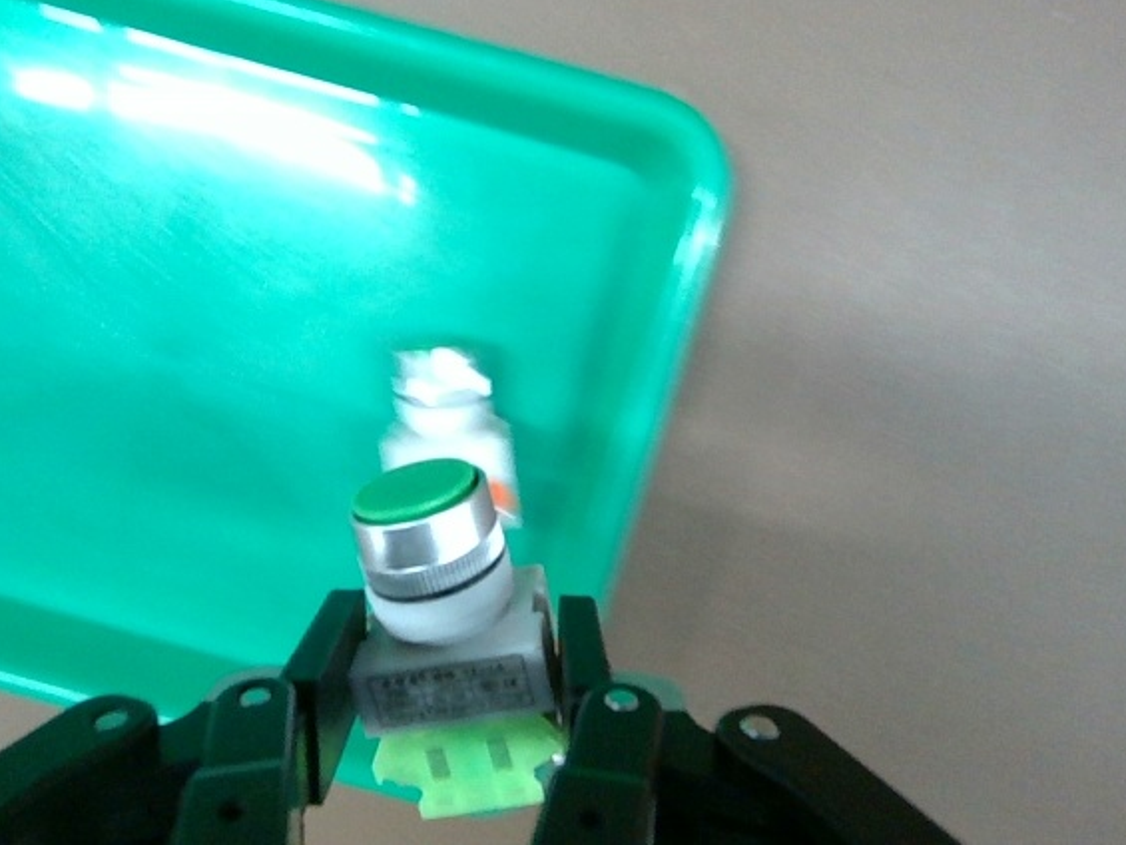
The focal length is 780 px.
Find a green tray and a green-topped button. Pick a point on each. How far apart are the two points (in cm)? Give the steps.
Green tray: pixel (172, 196), depth ≈ 25.8 cm
Green-topped button: pixel (415, 491), depth ≈ 14.4 cm
Difference in the image plane ≈ 12.6 cm
Depth difference = 25.8 - 14.4 = 11.4 cm
Total distance = √(difference in the image plane² + depth difference²) = √(12.6² + 11.4²) = 17.0 cm
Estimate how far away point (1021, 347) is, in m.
0.260
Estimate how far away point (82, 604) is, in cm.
28.8
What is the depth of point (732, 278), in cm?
25.9
